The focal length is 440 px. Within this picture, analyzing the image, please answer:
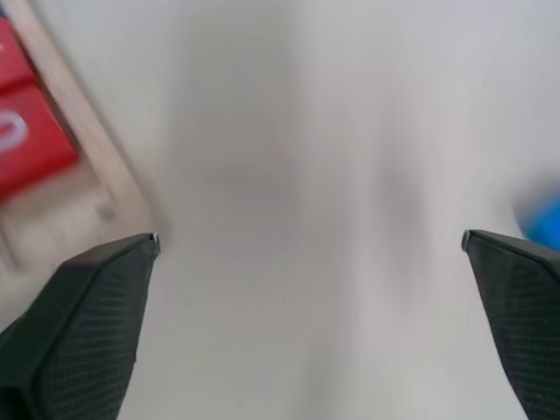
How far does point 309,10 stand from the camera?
19.0 centimetres

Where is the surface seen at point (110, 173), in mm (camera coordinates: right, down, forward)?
(-58, -12, 149)

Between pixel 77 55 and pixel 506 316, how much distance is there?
17.0 cm

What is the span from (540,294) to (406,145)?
10.1 cm

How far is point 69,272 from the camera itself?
0.072 m

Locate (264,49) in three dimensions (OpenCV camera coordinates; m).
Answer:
(-0.007, -0.067, 0.180)

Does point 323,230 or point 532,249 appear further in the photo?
point 323,230

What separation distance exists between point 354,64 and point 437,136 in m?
0.047

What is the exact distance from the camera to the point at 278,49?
180 mm

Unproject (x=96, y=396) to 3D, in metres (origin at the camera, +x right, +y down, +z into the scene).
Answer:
(-0.029, 0.030, 0.070)

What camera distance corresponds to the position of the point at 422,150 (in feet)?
0.536

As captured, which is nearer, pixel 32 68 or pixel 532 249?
pixel 532 249

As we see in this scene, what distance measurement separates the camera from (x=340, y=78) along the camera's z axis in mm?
177

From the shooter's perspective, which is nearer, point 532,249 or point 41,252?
point 532,249

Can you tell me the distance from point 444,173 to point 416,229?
0.026m

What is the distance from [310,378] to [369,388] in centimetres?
1.8

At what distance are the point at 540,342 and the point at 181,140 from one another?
0.420 feet

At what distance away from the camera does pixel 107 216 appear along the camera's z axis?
0.143 m

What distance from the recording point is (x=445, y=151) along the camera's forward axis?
0.163 meters

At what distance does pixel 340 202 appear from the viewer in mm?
156

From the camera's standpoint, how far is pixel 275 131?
0.546 ft
